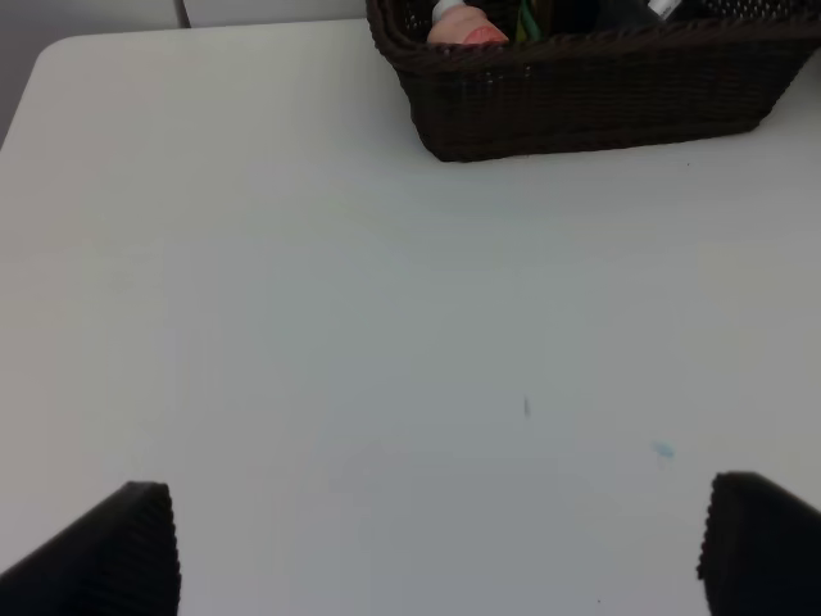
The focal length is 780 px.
How far is the dark basket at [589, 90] in front of your fingers, counting only the gripper's forward direction (m)? ~0.374 m
What left-right shift would put the TCP in line with the dark basket (m)? 0.100 m to the right
Homework: given the wrist camera view, must the robot's hand move up or down to point directly at the dark basket? Up
